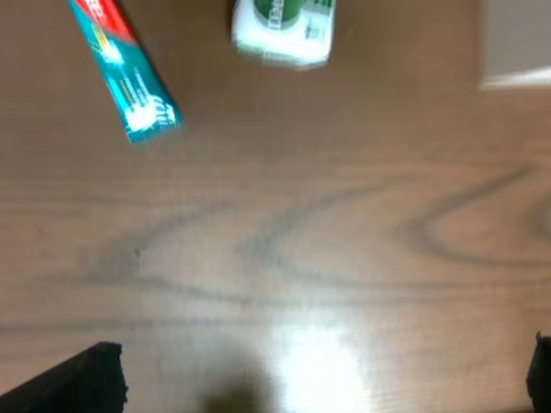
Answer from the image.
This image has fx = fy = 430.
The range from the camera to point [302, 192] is 11.0 inches.
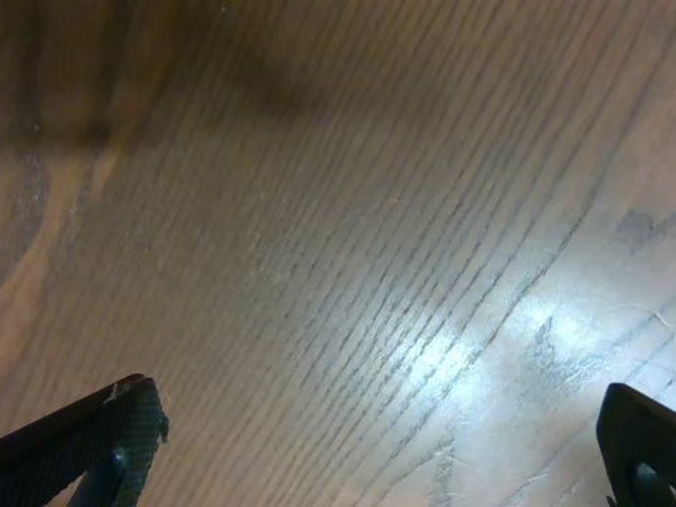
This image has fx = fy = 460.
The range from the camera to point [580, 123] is 6.7 inches.
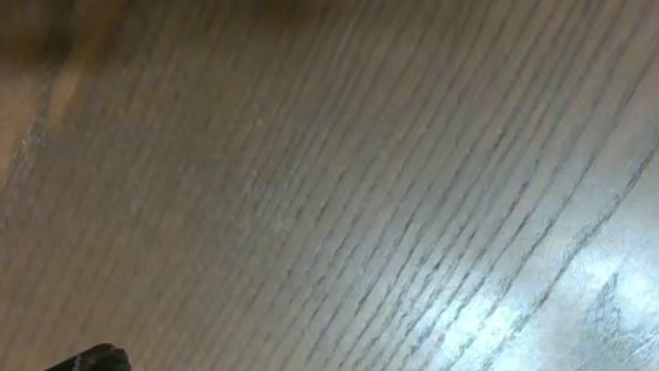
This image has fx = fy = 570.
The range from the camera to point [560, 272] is 7.4 inches.
